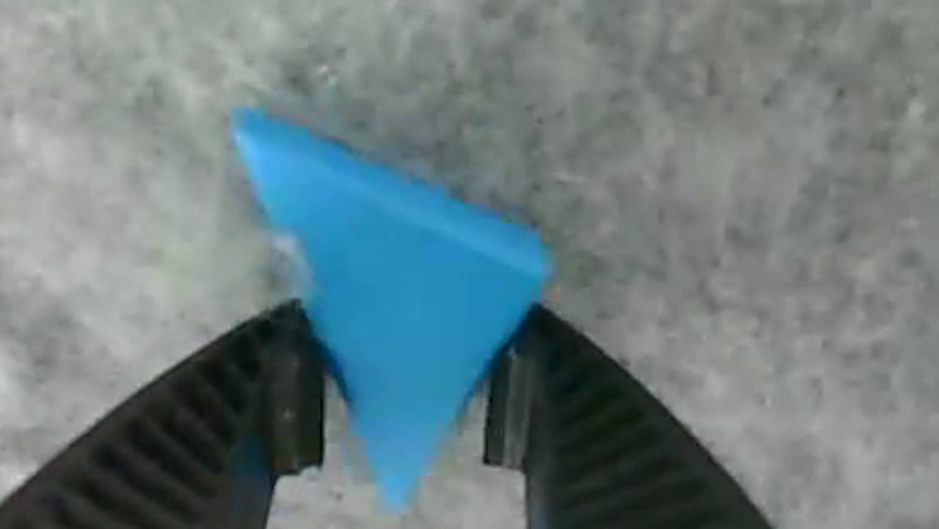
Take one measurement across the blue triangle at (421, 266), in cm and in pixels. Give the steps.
True span ≈ 2.3 cm
Endpoints: (310, 313), (518, 226)
Span in pixels = sqrt((518 - 310)^2 + (313 - 226)^2) = 225 px
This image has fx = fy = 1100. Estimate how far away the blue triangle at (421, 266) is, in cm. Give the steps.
Depth = focal length * true span / span in pixels = 1100 * 2.3 / 225 = 11.2 cm
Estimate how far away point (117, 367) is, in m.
0.12
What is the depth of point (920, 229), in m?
0.12
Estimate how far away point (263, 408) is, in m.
0.11
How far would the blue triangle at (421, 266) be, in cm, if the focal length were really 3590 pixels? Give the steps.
Depth = focal length * true span / span in pixels = 3590 * 2.3 / 225 = 36.7 cm
